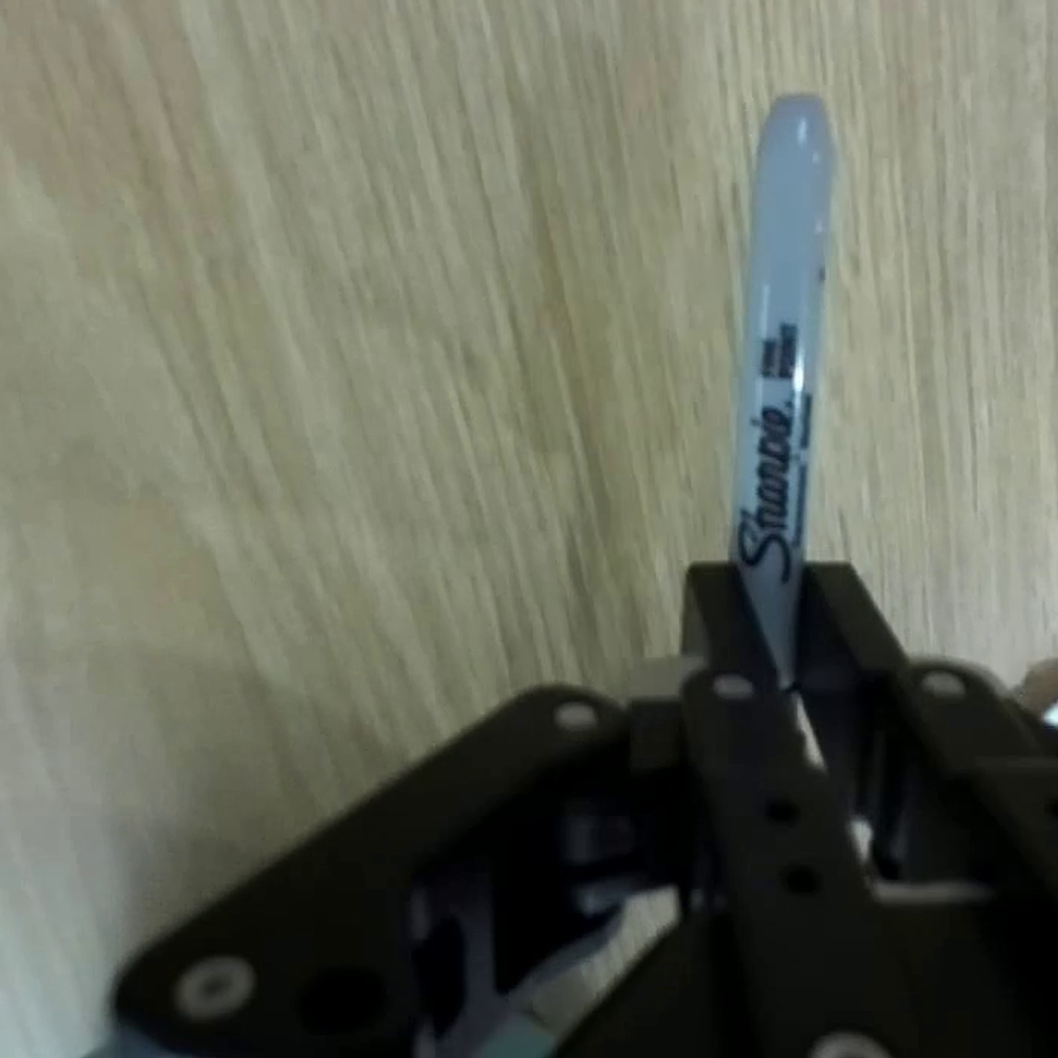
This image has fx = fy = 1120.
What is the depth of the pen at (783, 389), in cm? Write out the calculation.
Real size ≈ 1.0 cm
Opposite edges: (740, 387), (815, 392)
Size in the image = √((815 - 740)² + (392 - 387)²) = 75 px
Depth = focal length × real size / size in the image = 1120 × 1.0 / 75 = 14.9 cm
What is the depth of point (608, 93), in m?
0.17
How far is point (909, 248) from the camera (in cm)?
18.4
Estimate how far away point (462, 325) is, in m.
0.19
